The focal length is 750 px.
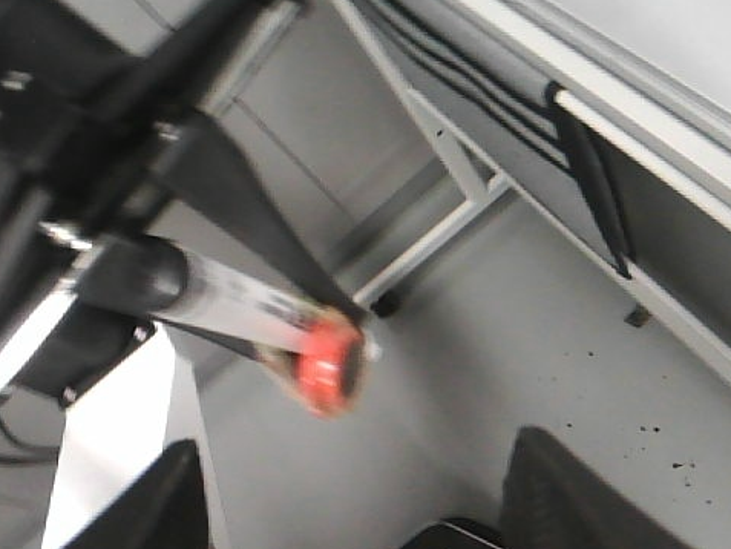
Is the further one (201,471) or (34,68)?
(34,68)

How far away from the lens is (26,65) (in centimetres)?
19.3

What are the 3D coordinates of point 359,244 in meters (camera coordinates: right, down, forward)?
(-0.011, -0.056, 1.400)

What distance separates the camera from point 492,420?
121.0 cm

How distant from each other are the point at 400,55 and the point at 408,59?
3.5cm

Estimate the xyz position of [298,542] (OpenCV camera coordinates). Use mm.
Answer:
(-114, 452, 1266)

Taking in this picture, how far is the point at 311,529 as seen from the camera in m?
1.264

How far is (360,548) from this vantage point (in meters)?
1.211

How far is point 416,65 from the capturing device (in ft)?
2.616

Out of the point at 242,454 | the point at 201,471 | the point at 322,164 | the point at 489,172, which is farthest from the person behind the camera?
the point at 242,454

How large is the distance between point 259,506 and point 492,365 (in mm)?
484

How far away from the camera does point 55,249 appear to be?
0.680 ft

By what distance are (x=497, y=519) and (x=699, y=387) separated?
35.3 cm

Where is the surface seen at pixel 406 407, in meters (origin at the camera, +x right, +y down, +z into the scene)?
(0.071, 0.229, 1.290)

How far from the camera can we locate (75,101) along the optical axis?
0.195 m

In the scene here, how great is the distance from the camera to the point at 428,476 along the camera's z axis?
1.217 m

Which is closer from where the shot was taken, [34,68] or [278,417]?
[34,68]

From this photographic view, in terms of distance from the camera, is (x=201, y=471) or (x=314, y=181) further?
(x=314, y=181)

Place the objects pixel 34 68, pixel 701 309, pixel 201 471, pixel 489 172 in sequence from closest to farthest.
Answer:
pixel 201 471 < pixel 34 68 < pixel 701 309 < pixel 489 172

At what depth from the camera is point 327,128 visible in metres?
1.160

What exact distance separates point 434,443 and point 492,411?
110 mm

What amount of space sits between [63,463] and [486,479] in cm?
76.5
